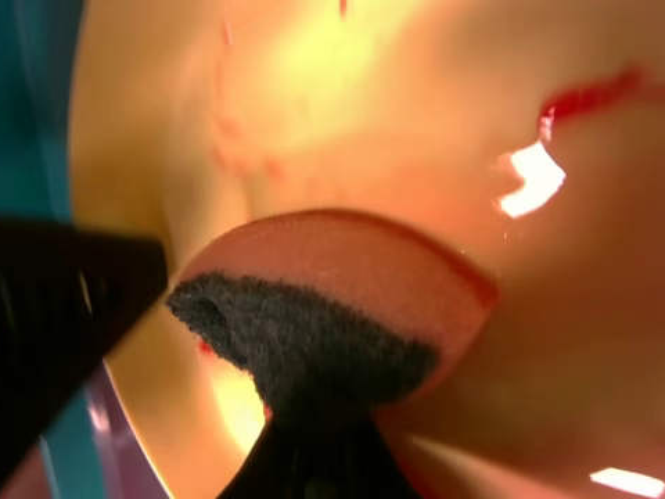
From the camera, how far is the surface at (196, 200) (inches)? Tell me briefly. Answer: It's 4.3 in away.
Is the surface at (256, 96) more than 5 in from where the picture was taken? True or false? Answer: False.
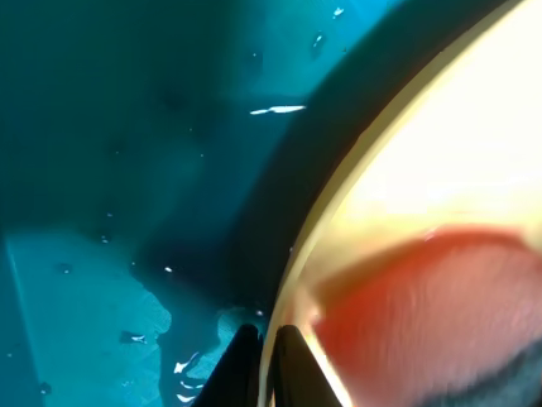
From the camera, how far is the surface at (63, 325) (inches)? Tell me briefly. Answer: It's 3.5 in away.
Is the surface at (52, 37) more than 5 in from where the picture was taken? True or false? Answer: False.
